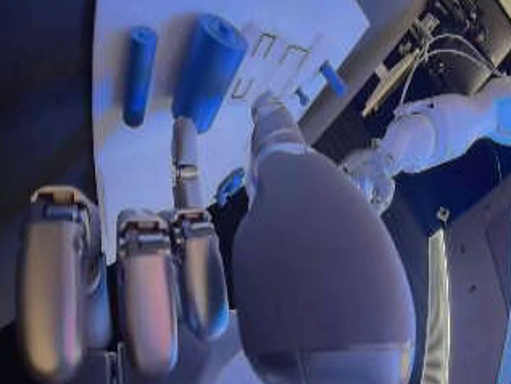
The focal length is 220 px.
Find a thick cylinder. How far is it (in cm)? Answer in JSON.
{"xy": [210, 68], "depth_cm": 12.3}
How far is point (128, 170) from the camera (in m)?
0.183
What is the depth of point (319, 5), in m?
0.176
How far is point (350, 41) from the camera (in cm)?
28.5
